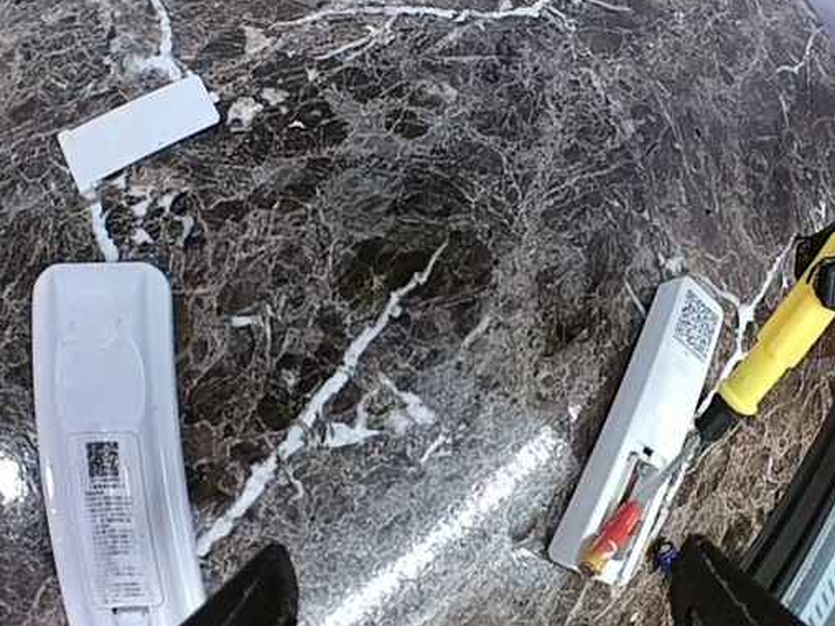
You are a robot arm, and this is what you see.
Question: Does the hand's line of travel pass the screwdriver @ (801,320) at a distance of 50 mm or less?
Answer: no

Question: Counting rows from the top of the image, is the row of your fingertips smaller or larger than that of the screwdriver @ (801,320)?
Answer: The row number is larger for the fingertips.

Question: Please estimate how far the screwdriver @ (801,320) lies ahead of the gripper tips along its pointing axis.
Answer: I'd say 95 mm.

